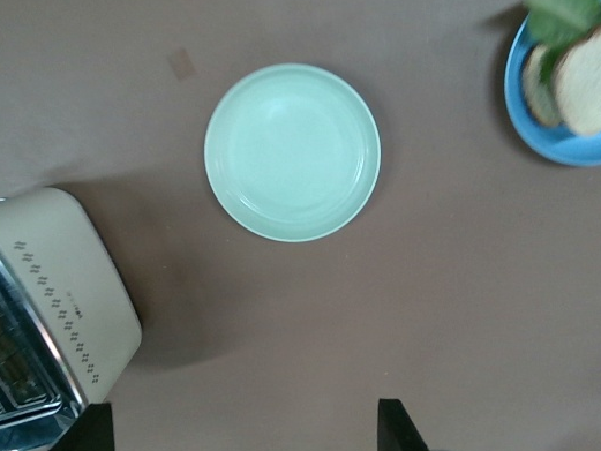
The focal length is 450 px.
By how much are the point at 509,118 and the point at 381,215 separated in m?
0.18

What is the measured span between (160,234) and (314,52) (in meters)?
0.29

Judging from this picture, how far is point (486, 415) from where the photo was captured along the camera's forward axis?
0.64m

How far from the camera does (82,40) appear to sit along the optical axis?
50.4cm

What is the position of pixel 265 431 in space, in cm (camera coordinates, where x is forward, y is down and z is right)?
(65.3, 30.8, -5.2)

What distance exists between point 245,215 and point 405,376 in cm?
31.8

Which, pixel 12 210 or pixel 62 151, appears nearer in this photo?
pixel 12 210

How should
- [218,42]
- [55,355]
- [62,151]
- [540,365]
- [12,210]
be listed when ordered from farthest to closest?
[540,365], [62,151], [218,42], [12,210], [55,355]

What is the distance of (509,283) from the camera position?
1.900 feet

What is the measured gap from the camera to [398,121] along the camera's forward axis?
1.724ft

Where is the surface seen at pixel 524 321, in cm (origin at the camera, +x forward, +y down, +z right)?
(59.4, 12.6, 29.3)

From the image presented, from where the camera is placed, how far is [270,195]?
1.781ft

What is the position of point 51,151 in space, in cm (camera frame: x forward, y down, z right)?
(53.9, -9.2, -30.9)

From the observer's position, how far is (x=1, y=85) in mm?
519

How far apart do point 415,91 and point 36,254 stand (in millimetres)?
441

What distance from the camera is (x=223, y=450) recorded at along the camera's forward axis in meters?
0.67

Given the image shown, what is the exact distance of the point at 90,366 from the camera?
45.5cm

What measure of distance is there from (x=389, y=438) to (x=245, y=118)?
436mm

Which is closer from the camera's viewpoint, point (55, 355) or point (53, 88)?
point (55, 355)

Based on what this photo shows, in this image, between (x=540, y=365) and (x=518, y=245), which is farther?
(x=540, y=365)

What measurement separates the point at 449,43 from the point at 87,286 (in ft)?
1.59

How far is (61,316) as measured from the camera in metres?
0.43

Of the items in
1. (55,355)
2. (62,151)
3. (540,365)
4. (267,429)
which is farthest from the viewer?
(267,429)
